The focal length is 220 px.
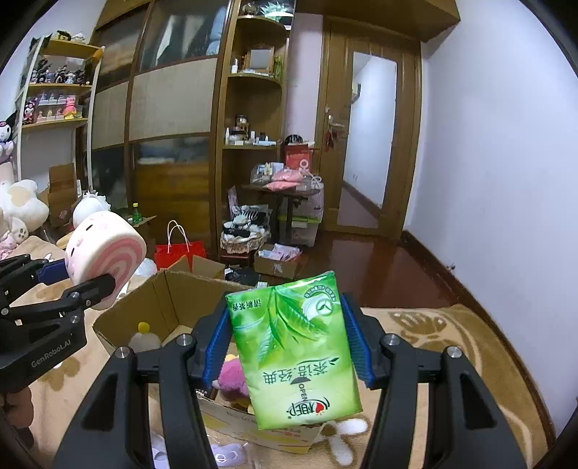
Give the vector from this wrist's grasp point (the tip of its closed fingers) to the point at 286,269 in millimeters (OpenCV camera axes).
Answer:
(-9, 124, 1074)

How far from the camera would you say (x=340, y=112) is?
1.559m

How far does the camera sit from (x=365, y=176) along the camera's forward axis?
70.80 inches

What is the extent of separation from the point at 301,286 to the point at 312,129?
177.1 centimetres

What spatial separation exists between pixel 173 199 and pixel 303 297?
1.487 meters

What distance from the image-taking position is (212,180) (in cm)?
120.2

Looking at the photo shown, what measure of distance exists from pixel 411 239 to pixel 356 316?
2.020 m

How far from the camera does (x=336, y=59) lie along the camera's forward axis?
1.357 m

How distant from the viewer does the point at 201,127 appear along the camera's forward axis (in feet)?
3.574

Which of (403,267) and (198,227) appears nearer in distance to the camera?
(198,227)

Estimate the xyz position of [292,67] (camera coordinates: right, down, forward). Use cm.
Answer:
(3.2, -139.9, 141.3)

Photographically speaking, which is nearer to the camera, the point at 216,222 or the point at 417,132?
the point at 216,222

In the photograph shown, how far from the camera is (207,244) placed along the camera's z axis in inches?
54.61

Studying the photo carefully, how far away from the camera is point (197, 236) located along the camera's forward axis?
1.402m

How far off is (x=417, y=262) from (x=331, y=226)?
0.821 m

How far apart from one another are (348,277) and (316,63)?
1683 millimetres

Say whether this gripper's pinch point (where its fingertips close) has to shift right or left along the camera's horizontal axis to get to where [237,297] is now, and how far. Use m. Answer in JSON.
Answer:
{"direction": "left", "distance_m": 0.024}

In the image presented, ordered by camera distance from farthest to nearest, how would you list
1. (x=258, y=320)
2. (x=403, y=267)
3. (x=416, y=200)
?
(x=416, y=200) > (x=403, y=267) > (x=258, y=320)

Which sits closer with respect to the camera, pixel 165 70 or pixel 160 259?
pixel 160 259

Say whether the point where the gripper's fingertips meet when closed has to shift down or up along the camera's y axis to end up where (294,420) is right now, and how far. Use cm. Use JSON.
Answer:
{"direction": "down", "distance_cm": 4.4}

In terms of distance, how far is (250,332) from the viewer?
91mm

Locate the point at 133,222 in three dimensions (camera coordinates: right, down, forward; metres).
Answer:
(-0.879, -0.100, 1.044)

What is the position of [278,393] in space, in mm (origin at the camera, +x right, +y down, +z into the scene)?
(-4, 67, 81)

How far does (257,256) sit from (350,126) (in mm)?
1320

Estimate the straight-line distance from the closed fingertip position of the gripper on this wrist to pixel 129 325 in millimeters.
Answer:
225

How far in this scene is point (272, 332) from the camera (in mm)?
90

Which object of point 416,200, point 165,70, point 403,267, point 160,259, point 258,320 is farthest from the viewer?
point 416,200
